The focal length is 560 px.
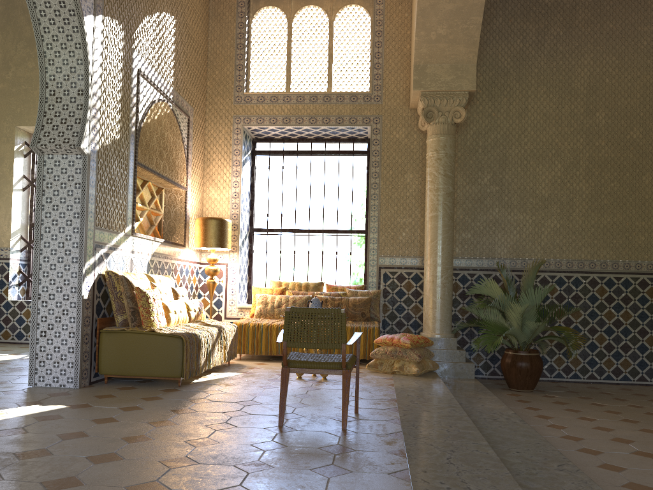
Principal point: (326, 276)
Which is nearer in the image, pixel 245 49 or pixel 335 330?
pixel 335 330

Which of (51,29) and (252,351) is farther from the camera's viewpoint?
(252,351)

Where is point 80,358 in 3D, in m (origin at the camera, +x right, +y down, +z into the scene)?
(-3.24, 1.08, 7.43)

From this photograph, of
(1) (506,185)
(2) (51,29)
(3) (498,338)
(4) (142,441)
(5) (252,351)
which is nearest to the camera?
(4) (142,441)

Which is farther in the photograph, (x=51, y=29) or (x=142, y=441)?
(x=51, y=29)

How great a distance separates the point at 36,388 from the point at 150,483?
4.35 meters

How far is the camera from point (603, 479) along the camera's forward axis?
17.9ft

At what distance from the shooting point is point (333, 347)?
18.7 ft

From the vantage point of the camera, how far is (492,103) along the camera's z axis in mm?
11984

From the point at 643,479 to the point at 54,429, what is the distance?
569 cm

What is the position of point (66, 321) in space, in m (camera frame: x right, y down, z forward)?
(-3.44, 0.60, 7.47)

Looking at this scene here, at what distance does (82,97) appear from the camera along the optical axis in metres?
7.52

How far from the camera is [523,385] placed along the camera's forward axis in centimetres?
1029

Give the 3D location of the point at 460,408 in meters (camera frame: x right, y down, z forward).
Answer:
(1.63, 1.61, 6.90)

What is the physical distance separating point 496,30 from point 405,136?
296 centimetres

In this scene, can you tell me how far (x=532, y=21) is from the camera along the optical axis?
11960 mm

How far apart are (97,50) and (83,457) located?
18.8 ft

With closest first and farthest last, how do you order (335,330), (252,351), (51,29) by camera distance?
(335,330) → (51,29) → (252,351)

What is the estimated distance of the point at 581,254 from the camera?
38.5 ft

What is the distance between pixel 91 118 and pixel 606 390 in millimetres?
10106

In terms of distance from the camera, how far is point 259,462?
14.7ft

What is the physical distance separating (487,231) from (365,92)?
3.97 metres

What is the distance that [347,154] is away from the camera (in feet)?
43.3
